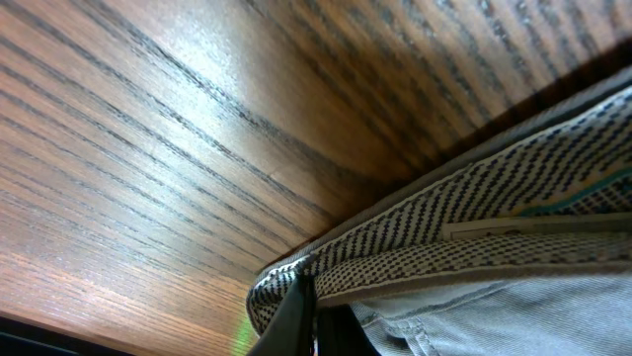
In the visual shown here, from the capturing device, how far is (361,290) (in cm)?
7.6

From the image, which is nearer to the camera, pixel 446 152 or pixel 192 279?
pixel 446 152

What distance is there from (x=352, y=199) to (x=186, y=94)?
1.57 inches

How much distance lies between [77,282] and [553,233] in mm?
153

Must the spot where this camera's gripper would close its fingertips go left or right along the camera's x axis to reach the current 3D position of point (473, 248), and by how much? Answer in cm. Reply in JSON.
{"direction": "right", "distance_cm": 3.6}

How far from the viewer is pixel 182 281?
0.110 meters

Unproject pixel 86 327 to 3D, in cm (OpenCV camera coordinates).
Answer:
(-11.6, 7.5, 15.9)

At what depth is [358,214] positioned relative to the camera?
0.074 m

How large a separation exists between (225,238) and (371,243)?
0.040 m

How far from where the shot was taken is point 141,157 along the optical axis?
0.069 m

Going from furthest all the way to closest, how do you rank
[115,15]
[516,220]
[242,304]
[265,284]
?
[242,304] → [265,284] → [516,220] → [115,15]

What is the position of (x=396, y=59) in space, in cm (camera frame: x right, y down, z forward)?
(1.2, -1.8, 4.9)

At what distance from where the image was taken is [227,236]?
0.289 feet

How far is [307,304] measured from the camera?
76mm

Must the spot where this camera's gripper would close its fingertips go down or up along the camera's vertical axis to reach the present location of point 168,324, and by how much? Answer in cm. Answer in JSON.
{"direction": "down", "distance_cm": 3.3}

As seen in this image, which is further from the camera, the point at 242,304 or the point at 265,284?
the point at 242,304

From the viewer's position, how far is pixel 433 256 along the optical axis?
2.90 inches

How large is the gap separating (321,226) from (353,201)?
0.51 inches

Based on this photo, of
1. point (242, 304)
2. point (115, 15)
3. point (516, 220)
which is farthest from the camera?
point (242, 304)

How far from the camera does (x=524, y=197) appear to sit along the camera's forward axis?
66 millimetres

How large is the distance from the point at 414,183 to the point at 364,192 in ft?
0.035

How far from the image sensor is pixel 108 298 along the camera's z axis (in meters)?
0.128

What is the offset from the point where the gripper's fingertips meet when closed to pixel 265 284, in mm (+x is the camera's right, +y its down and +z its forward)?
(-15, -1, 4)

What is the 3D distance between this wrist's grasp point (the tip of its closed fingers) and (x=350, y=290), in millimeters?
22

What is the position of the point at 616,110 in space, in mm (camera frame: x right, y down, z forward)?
(48, -11, 51)

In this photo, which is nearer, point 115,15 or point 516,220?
point 115,15
